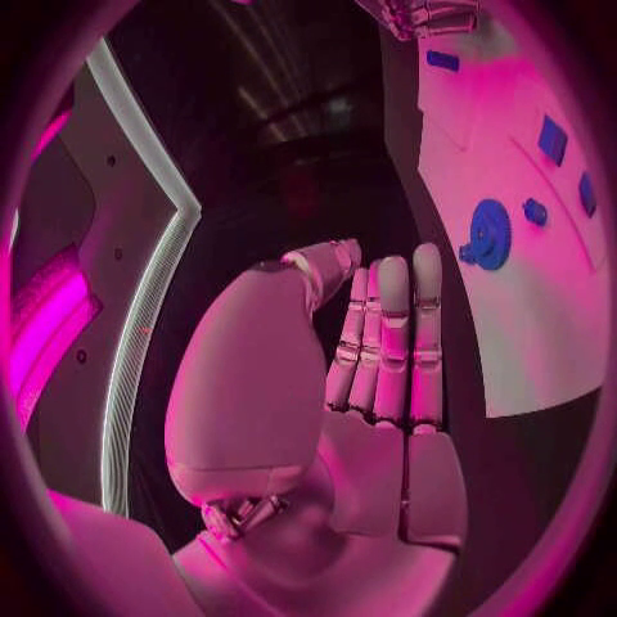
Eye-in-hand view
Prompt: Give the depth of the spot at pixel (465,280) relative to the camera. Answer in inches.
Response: 7.3

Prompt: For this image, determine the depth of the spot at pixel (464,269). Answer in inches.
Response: 7.3

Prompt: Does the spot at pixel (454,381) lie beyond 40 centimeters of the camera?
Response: Nope

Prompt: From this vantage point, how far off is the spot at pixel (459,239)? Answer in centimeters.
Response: 18.9

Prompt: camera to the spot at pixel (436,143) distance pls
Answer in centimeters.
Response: 19.2

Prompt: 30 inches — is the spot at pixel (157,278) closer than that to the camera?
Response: Nope

